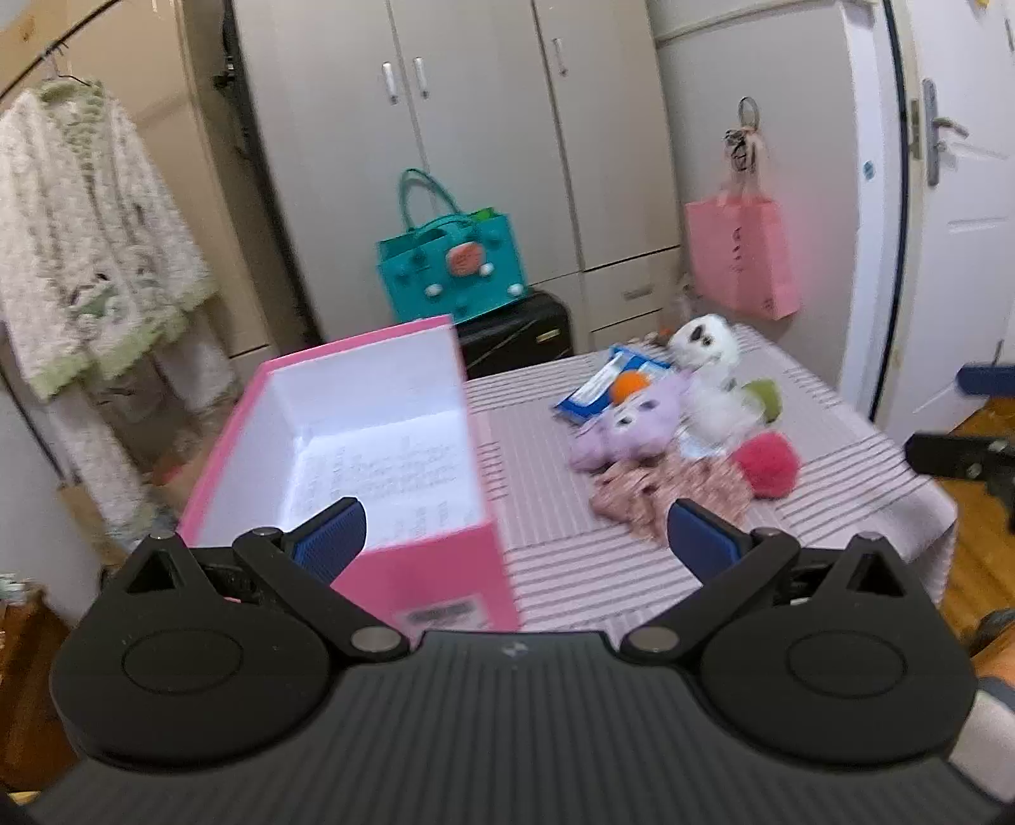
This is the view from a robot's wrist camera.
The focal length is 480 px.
(1) In comparison with the purple plush, is the pink box at (365, 416) positioned left or right in the photo?
A) right
B) left
Solution: B
(2) Using the wrist camera's axes, express the position of the floral pink cloth at (635, 494) relative to the pink box at (365, 416) as left/right, up/down and forward/back distances.
A) 237 mm right / 44 mm up / 167 mm back
B) 237 mm left / 44 mm up / 167 mm back
C) 237 mm left / 44 mm down / 167 mm back
D) 237 mm right / 44 mm down / 167 mm back
Solution: D
